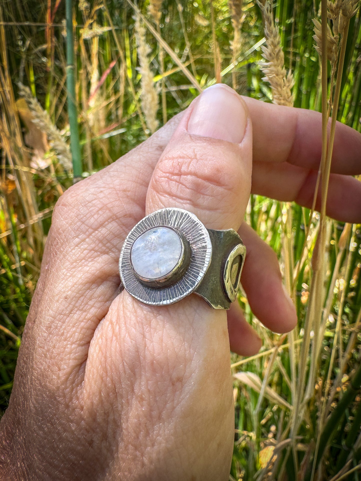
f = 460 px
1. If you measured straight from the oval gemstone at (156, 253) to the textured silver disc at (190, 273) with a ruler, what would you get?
0.8 centimeters.
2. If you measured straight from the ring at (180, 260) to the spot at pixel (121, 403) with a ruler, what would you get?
3.3 centimeters.
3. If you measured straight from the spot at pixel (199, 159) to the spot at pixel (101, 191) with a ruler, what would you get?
2.9 centimeters.
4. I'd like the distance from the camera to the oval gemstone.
9.5 centimeters.
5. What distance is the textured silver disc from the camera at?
9.5 centimeters.
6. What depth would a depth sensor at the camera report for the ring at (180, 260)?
9.3 centimeters.
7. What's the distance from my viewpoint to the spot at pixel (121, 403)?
9.6 centimeters.
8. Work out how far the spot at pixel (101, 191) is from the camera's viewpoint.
11.7 centimeters.
